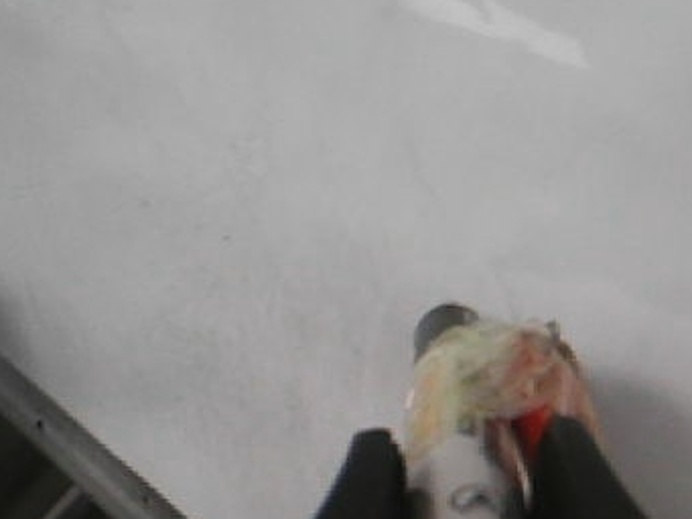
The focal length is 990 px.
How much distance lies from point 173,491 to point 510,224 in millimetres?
169

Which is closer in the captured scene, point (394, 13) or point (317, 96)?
point (394, 13)

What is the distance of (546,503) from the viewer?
0.092 m

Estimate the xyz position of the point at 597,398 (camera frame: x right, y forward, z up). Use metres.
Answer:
(0.059, 0.229, -0.033)

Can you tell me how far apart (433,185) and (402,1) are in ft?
0.155

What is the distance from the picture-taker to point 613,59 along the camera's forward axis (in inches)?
8.38

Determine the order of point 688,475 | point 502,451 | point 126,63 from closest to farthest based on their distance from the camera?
point 502,451 < point 688,475 < point 126,63

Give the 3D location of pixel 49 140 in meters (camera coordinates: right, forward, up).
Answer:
(-0.104, 0.367, 0.042)

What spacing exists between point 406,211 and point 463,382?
0.129 m

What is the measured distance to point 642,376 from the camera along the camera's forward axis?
0.220 meters

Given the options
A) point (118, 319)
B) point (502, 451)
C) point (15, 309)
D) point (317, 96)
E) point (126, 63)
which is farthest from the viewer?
point (15, 309)

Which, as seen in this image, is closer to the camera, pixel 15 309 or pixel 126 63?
pixel 126 63

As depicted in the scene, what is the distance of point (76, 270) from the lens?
367mm

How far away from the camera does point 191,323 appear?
32.5cm

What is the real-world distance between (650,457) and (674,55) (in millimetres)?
90

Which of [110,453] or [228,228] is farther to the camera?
[110,453]

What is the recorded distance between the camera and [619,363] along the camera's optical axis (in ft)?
0.733

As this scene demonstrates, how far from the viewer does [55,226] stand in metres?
0.371

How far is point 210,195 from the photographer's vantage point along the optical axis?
0.310m

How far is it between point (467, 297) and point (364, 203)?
4.0 centimetres

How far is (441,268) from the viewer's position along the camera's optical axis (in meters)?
0.254

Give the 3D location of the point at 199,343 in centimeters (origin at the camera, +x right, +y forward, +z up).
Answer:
(-4.6, 32.4, -2.7)
